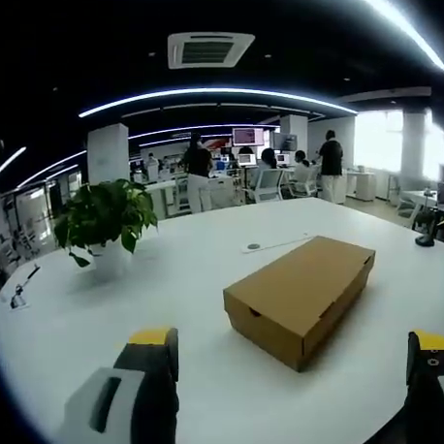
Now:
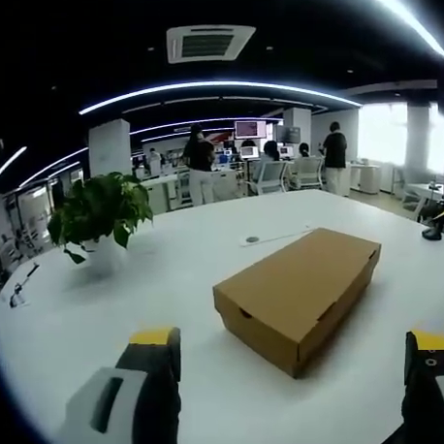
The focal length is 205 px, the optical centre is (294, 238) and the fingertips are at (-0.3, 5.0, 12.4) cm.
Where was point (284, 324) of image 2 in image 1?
[290, 320]
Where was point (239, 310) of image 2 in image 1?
[249, 310]
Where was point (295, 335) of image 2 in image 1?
[300, 330]
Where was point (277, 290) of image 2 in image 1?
[283, 291]
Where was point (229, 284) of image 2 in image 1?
[238, 287]
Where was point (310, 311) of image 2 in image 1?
[313, 310]
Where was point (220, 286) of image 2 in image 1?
[230, 289]
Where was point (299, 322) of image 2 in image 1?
[302, 319]
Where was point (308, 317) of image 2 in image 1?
[311, 315]
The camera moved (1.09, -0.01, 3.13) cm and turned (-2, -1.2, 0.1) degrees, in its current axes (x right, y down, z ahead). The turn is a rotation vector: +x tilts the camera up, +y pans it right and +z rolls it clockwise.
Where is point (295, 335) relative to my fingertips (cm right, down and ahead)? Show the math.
In image 1: (300, 330)
Lens distortion: too large to triangulate
Estimated depth ≈ 20.0 cm
Right of the camera ≈ 0.1 cm
Down from the camera ≈ 10.3 cm
From the fingertips = (right, down, depth) - fingertips = (0.1, 10.3, 20.0) - (-0.3, 5.0, 12.4) = (0.4, 5.3, 7.6) cm
If I closed now, would that point be between the fingertips? no
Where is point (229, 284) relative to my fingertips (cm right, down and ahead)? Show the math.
In image 1: (238, 287)
Lens distortion: small
With the camera's turn undone = (238, 287) rotated by (2, 1.2, -0.1) degrees = (243, 279)
Shift in x = 243 - 229 = 14 px
Pixels from centre = 243 - 294 = -51 px
Depth = (focal length * move right - pixels from centre * move ahead) / shift = (205 * 1.09 - (-51) * 3.13) / 14 = (223.45 - (-159.63)) / 14 = 383.08 / 14 = 27.4 cm
Right of the camera ≈ -9.2 cm
Down from the camera ≈ 6.5 cm
From the fingertips = (right, down, depth) - fingertips = (-9.2, 6.5, 27.4) - (-0.3, 5.0, 12.4) = (-8.9, 1.5, 15.0) cm
If I closed now, would that point be between the fingertips? no
